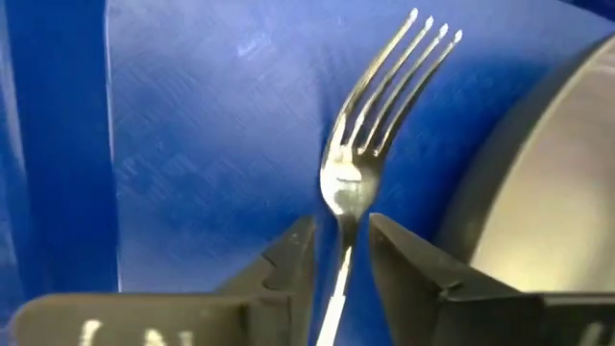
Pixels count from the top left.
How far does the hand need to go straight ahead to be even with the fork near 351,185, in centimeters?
Estimated 0.5cm.
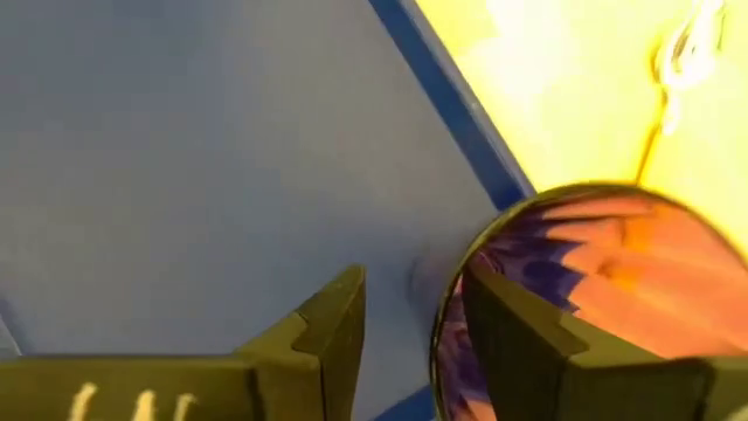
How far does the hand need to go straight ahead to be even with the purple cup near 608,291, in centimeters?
Estimated 12.4cm.
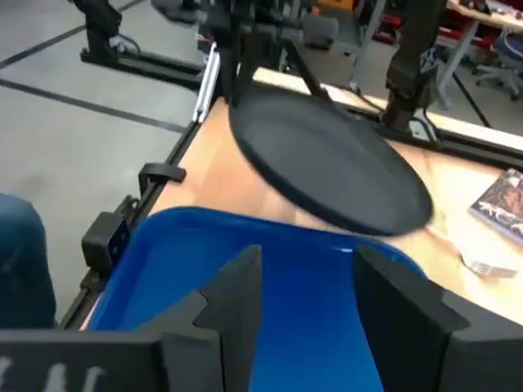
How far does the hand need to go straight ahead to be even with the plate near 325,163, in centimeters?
Estimated 25.6cm.
